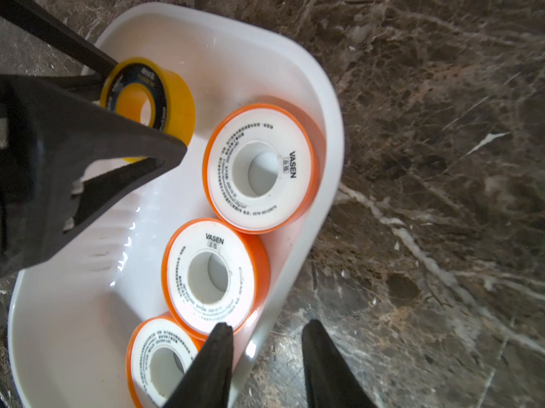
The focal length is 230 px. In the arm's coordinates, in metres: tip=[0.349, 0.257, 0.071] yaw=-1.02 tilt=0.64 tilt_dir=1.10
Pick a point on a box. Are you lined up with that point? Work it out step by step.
Box: pixel (332, 148)
Going straight down, the gripper lands at: (268, 332)
Offset right in the image: about 0.027 m
Offset up in the image: about 0.067 m
Image right, in the arm's axes = (cos(yaw), sin(yaw)) = (cos(-1.02), sin(-1.02)) = (0.523, -0.852)
Image up, in the arm's axes = (-sin(yaw), cos(yaw)) = (0.852, 0.523)
Move = offset right * image right + offset up * image up = 0.027 * (0.523, -0.852) + 0.067 * (0.852, 0.523) = (0.071, 0.012) m
Goal = tip + move = (0.349, 0.257) + (0.071, 0.012) = (0.420, 0.269) m
Length of the move = sqrt(0.071^2 + 0.012^2) = 0.072 m
Lined up (within 0.02 m)? 0.072 >= 0.02, so no
